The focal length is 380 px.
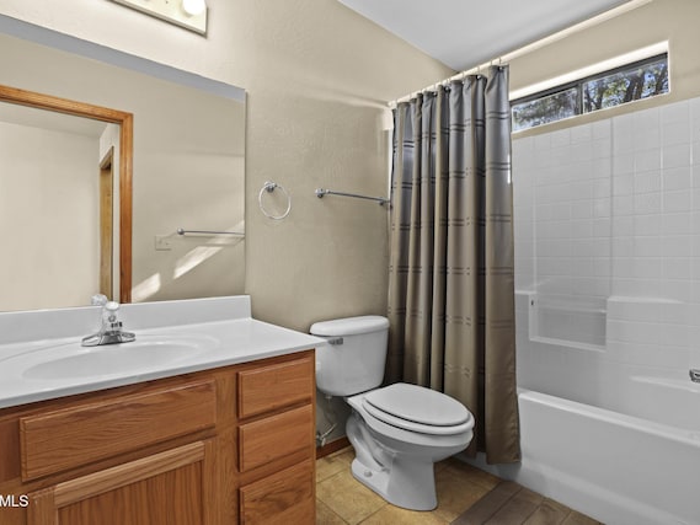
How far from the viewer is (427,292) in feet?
6.74

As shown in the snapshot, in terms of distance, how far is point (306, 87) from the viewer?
1917mm

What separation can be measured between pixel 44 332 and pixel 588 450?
204cm

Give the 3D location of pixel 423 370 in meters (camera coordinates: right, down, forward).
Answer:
(0.39, 0.58, 2.06)

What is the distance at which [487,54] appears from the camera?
103 inches

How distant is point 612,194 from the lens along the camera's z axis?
220cm

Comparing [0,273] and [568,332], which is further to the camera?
[568,332]

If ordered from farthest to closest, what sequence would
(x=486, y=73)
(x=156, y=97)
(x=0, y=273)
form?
(x=486, y=73)
(x=156, y=97)
(x=0, y=273)

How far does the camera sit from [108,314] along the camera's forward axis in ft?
4.03

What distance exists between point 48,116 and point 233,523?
1.37m

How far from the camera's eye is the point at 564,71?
2.45 metres

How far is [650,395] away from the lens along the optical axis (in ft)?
6.55

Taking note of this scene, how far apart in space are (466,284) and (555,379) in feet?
3.16

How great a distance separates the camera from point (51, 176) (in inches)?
47.8

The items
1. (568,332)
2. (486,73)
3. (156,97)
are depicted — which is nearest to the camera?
(156,97)

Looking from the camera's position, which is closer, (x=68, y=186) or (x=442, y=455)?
(x=68, y=186)

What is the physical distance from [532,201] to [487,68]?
3.12 ft

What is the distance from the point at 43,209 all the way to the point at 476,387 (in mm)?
1898

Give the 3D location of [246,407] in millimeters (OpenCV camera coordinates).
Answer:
(-293, 409, 1071)

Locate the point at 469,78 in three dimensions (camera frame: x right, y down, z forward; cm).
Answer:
(58, -91, 192)

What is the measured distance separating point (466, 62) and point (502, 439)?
2.39m

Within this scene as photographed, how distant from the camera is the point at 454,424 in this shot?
4.94 ft

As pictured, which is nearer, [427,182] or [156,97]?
[156,97]
